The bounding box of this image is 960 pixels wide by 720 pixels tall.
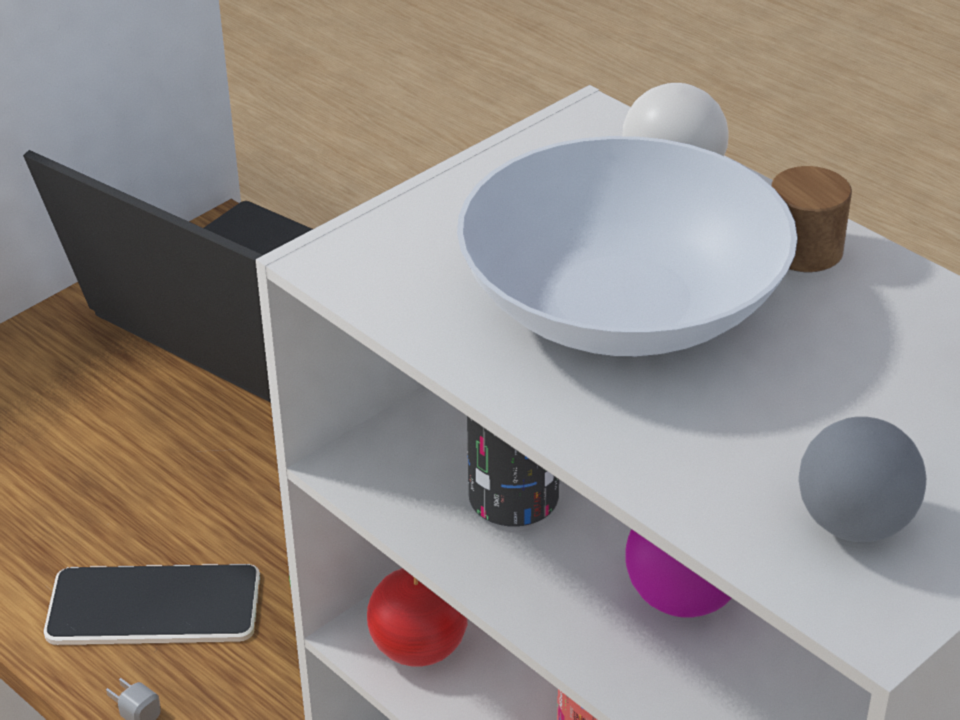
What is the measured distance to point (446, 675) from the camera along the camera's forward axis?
1179mm

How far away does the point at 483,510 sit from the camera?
1064mm

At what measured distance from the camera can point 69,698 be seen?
137.4 centimetres

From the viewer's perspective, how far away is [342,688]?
49.78 inches

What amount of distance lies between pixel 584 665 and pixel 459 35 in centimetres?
279.6

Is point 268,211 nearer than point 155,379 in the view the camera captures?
No

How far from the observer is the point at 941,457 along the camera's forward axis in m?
0.888

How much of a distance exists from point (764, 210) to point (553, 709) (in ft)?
1.186

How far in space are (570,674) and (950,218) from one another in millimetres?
2339

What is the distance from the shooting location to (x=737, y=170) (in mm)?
998

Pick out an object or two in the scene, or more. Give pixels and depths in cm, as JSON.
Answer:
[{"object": "charger", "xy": [137, 702], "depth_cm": 133.7}, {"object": "bowl", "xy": [626, 243], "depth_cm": 101.8}]

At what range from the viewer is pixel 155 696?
1344mm

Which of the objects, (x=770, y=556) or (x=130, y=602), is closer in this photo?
(x=770, y=556)

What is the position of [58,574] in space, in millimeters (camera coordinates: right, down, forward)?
(-334, 170, 1462)

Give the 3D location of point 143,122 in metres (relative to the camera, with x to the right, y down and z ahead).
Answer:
(-0.319, -0.225, 1.747)

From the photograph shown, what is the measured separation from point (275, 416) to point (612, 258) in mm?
226

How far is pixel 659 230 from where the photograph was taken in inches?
40.09
